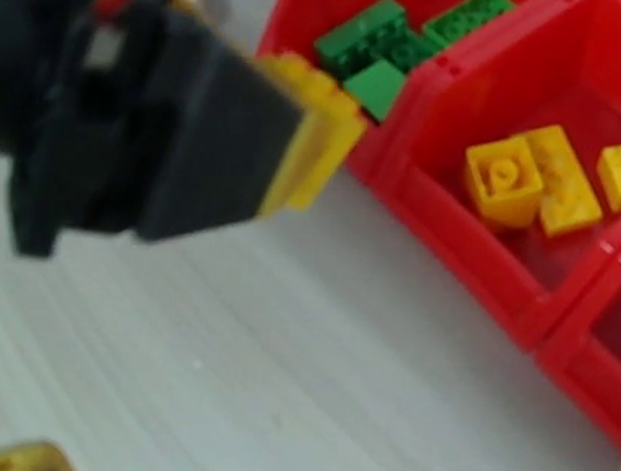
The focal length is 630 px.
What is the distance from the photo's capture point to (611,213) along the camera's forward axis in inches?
12.70

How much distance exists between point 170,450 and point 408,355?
13.1 cm

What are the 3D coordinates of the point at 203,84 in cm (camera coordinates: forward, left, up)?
(15.1, 2.7, 3.7)

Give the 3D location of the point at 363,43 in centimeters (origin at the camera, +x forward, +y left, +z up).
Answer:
(37.5, -3.2, 11.8)

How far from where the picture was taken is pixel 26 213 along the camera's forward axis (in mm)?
138

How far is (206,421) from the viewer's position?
1.007ft

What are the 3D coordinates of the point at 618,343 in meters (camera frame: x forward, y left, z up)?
(0.286, -0.155, -0.058)

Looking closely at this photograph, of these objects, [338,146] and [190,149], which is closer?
[190,149]

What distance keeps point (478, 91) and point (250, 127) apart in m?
0.178

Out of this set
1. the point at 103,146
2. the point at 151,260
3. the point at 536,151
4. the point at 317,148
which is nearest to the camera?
the point at 103,146

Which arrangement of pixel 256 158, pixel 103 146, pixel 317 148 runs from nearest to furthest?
pixel 103 146
pixel 256 158
pixel 317 148

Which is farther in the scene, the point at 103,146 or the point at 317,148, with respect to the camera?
the point at 317,148

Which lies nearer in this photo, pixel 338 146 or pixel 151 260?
pixel 338 146

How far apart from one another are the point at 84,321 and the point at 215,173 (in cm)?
21.7

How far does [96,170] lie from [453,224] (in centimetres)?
19.2

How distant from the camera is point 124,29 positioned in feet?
0.444

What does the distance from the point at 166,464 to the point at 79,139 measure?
0.216 meters

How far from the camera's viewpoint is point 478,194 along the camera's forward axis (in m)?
0.300

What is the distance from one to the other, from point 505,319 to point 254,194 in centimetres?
14.9

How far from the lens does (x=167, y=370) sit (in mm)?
324

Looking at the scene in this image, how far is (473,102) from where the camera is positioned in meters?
0.309

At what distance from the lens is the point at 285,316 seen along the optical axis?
1.081ft

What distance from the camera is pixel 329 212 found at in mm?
356
